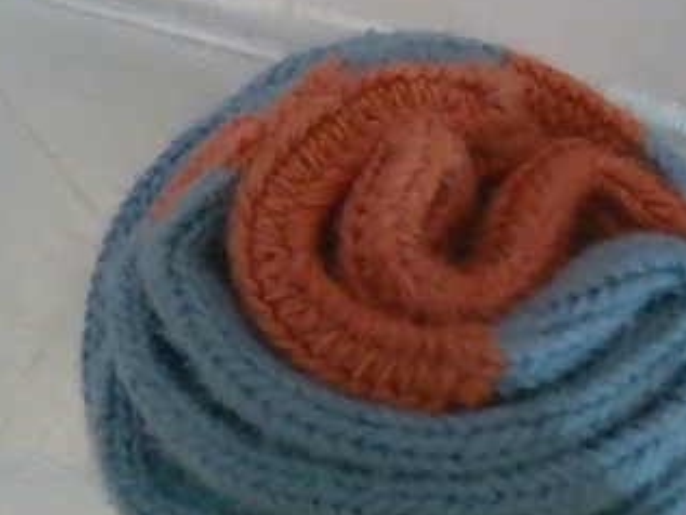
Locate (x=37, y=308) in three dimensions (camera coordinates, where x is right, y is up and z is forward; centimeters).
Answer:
(-7.1, -1.2, 20.8)

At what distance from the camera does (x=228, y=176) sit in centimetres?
6.5

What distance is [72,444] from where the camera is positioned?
196 millimetres

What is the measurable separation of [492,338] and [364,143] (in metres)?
0.019

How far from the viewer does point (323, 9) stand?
0.767 feet

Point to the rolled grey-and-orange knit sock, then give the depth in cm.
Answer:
(420, 375), 5.6 cm

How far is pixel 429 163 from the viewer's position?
64 millimetres

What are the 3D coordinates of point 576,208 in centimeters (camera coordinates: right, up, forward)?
(1.8, 0.4, 6.3)

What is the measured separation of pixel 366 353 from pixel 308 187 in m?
0.014

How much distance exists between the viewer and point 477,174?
68mm

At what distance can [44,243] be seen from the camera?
207 millimetres

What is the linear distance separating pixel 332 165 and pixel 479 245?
0.042ft

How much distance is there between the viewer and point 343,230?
62mm

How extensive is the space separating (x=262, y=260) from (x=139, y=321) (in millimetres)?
10

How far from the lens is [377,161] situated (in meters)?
0.064
